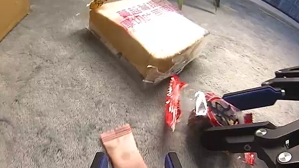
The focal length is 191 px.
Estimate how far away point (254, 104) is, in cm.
14.8
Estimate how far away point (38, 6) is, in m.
0.223
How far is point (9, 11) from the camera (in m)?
0.165
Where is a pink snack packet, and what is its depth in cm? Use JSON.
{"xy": [129, 161], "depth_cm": 12.8}
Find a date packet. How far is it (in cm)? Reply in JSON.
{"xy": [217, 113], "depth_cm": 13.7}
